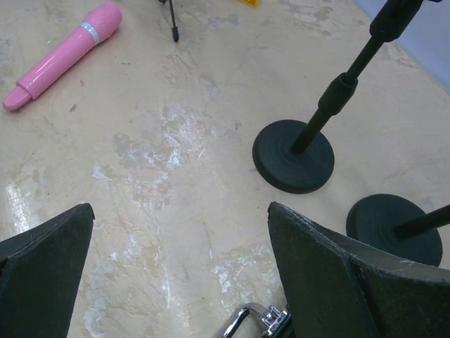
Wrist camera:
[request] How far apart sideways are the gripper tips and the round-base stand at (x=297, y=172), and in what direction? I need it in centimetres.
[reply] right 15.2
[request] I need to know whether the pink microphone is less than 20 cm from the hand's fingertips.
[reply] no
[request] Does reaching the clip stand at (x=388, y=223) mean moving the hand left or right?
[reply] right
[request] Along the approach axis, how far is the clip stand at (x=388, y=223) ahead of the jaws? I need it in centimetres. Digits only.
[reply] 12.6
[request] Along the tool's pointing axis, how far past the tip is the round-base stand at (x=297, y=172)? I need it in centimetres. Digits only.
[reply] 18.8
